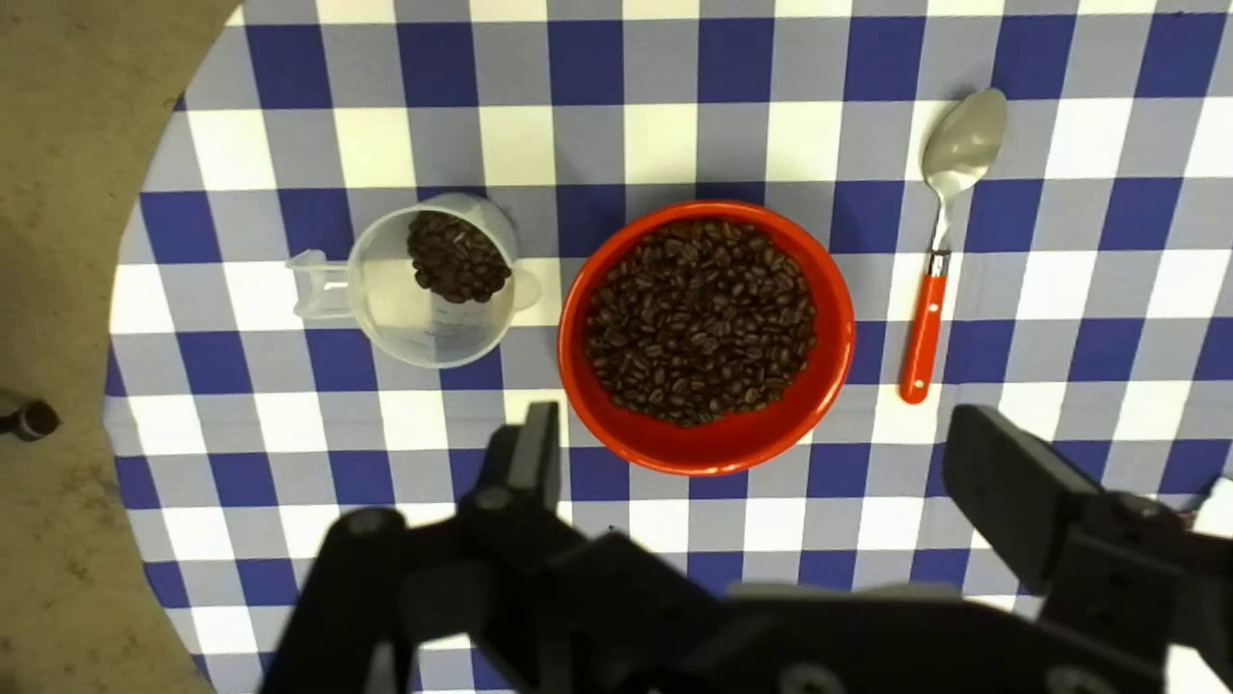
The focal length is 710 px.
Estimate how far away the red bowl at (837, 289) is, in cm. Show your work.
Actual size ≈ 16.3 cm
Opposite edges: (557, 339), (853, 339)
Size in the image = 853 − 557 = 296 px
Distance = focal length × actual size / size in the image = 710 × 16.3 / 296 = 39.1 cm
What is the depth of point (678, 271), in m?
0.413
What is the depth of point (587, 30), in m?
0.384
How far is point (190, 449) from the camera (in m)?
0.480
